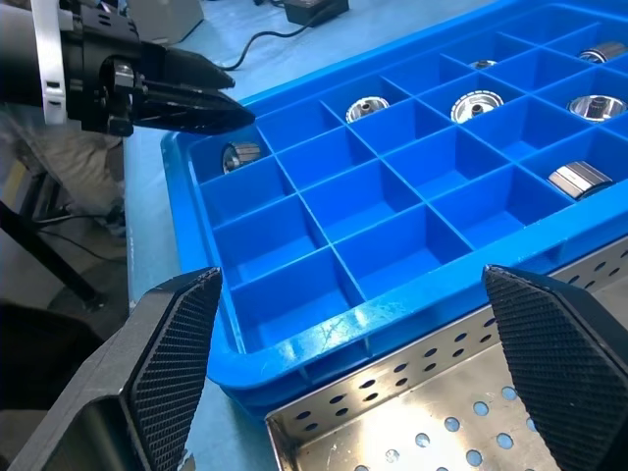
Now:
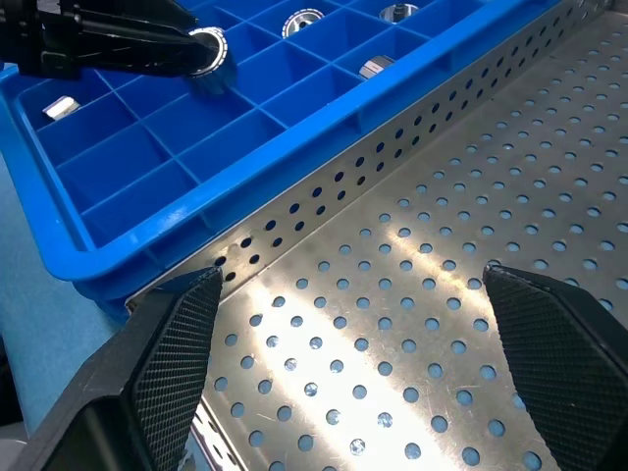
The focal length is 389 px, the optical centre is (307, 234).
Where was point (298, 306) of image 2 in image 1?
[445, 455]
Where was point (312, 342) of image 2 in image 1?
out of view
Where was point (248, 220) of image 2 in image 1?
[411, 348]
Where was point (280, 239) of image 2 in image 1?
[433, 365]
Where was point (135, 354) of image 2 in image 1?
on the gripper
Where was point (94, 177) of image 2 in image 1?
[244, 243]
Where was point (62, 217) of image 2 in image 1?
hidden
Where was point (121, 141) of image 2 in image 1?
[277, 213]
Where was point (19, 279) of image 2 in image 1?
hidden
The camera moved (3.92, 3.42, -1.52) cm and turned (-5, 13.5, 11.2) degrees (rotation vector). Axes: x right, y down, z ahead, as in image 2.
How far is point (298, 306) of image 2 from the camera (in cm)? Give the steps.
Match in image 1: (445, 455)
Lens distortion: small
Corrected for the turn = (445, 455) rotated by (5, -13.5, -11.2) degrees = (378, 381)
Shift in x = 378 − 298 = 80 px
Pixels from centre = 378 − 307 = 71 px
Depth = (focal length × move right − pixels from centre × move ahead) / shift = (389 × 3.92 − 71 × (-1.52)) / 80 = (1524.88 − (-107.92)) / 80 = 1632.8 / 80 = 20.4 cm
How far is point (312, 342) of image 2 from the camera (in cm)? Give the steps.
Match in image 1: out of view, so can't triangulate
Depth ≈ 18.8 cm
